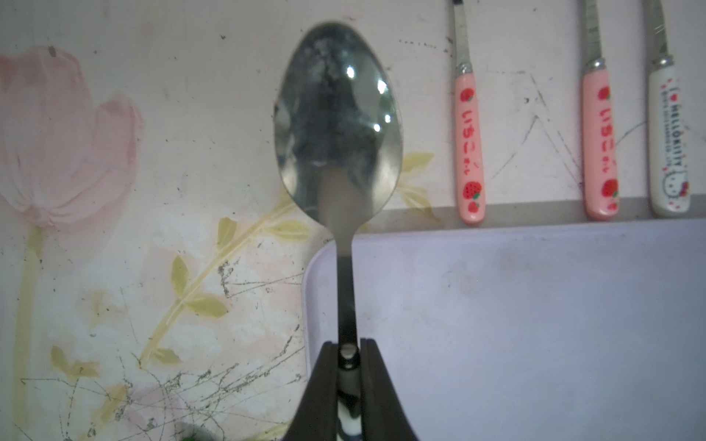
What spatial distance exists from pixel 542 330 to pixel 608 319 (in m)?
0.043

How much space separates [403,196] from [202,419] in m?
0.217

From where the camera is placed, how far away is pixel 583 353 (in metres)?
0.169

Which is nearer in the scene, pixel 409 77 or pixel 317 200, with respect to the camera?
pixel 317 200

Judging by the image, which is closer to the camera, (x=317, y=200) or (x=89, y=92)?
(x=317, y=200)

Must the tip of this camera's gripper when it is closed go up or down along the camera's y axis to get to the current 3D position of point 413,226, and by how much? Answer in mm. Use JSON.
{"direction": "up", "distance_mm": 44}

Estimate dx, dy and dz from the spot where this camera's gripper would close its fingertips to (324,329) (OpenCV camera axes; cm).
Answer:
(-1.8, 2.4, 7.7)

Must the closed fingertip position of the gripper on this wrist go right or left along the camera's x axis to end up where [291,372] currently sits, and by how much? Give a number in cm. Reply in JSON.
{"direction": "left", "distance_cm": 4.2}

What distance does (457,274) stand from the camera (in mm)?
165

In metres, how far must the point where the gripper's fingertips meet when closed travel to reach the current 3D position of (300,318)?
0.088

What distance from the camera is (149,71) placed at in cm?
15.5

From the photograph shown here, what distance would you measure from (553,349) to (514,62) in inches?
7.02

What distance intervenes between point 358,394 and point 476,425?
156 mm

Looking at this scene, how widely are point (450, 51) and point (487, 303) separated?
0.500 ft

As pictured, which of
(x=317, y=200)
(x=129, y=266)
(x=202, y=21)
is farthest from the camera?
(x=129, y=266)

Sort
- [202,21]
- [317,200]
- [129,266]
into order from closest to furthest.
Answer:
[317,200], [202,21], [129,266]

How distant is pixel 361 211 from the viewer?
101mm

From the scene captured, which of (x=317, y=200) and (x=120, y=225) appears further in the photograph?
(x=120, y=225)

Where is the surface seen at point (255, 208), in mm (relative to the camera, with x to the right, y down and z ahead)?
(-63, -4, 164)

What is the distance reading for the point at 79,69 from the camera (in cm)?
15.6

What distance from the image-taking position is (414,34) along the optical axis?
0.147 m

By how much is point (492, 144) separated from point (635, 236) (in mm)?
108

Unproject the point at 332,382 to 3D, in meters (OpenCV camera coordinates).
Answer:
(-0.005, 0.046, 0.073)

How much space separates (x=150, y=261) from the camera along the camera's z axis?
0.564 feet

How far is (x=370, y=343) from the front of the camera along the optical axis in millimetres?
91

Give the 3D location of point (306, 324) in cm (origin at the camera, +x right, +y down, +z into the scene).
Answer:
(-2.8, 6.7, 16.3)

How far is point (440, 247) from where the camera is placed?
0.535 ft
